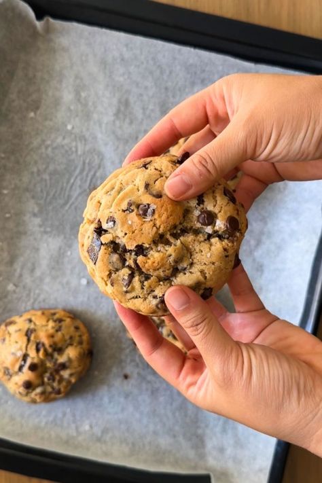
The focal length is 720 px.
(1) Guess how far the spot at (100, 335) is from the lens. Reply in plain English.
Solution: Around 64.6 cm.
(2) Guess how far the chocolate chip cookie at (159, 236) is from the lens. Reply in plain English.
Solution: Around 44.1 cm.
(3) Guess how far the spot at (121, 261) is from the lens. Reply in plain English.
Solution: Around 44.8 cm.
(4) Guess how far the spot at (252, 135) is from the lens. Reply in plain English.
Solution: Around 46.2 cm.
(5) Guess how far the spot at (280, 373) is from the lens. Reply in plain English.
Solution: Around 45.1 cm.
